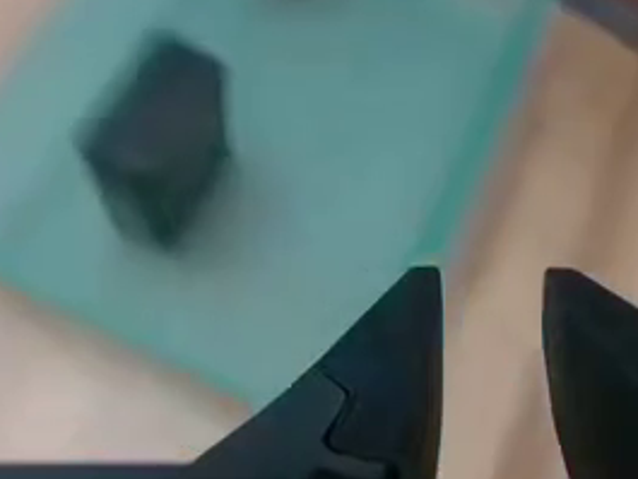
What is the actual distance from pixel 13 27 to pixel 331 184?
17.0 centimetres

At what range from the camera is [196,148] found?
0.996 ft

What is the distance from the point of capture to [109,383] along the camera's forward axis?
340 millimetres

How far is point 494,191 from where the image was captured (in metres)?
0.380

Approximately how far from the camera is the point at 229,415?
1.112 feet

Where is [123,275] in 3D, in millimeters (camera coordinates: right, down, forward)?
(-83, 15, 353)

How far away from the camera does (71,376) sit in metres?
0.339

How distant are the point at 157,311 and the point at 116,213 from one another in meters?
0.049

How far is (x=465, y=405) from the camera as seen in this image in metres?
0.347

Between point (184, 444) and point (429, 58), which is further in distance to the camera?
point (429, 58)

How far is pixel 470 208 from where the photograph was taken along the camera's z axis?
37.6 cm

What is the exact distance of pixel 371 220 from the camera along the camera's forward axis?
1.214ft

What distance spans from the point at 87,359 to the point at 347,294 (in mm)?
112

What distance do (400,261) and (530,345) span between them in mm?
72

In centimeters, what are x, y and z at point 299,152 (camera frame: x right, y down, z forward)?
(-0.8, -4.2, 37.8)

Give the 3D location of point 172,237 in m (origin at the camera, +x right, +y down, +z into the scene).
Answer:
(-0.061, -0.002, 0.345)

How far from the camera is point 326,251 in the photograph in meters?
0.364

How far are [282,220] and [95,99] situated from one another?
104 millimetres

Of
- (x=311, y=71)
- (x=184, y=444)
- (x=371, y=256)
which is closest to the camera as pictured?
(x=184, y=444)

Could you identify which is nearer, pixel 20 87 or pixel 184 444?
pixel 184 444

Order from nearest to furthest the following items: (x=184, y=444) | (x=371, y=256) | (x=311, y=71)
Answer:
1. (x=184, y=444)
2. (x=371, y=256)
3. (x=311, y=71)

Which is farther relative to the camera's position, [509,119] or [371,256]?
[509,119]

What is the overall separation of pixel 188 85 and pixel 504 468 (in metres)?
0.207
